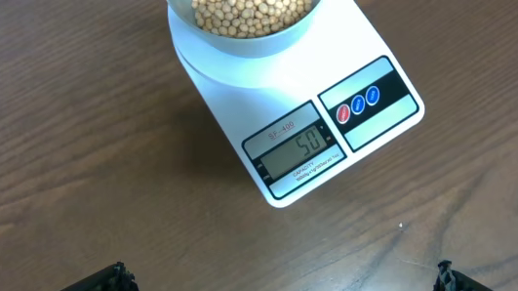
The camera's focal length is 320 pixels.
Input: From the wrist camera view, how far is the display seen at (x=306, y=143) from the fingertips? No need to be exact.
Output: 17 cm.
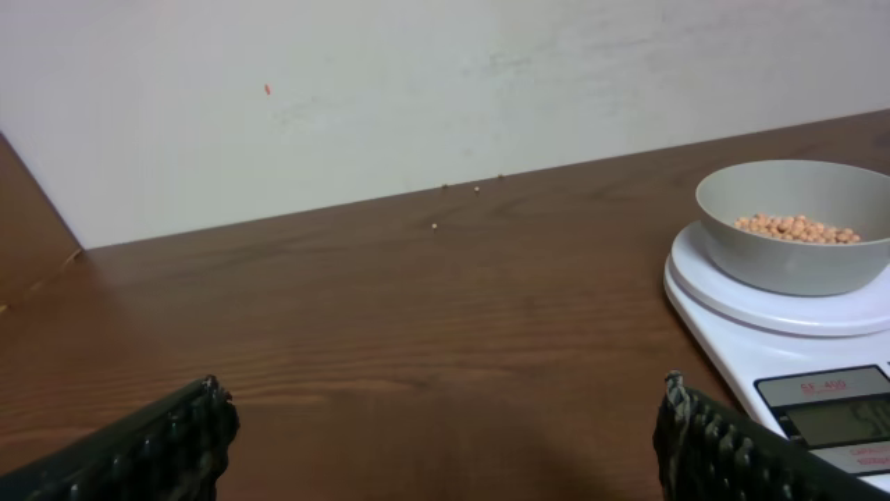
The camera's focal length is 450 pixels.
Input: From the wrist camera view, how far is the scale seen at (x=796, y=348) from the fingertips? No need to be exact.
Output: 26 cm.
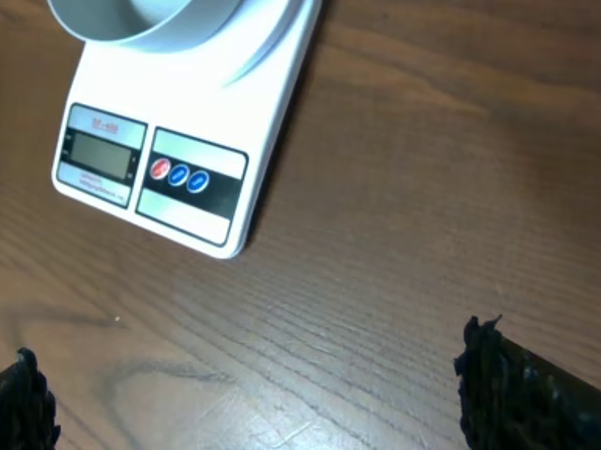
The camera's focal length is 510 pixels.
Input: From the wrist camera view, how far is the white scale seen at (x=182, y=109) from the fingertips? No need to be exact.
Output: 23 cm.
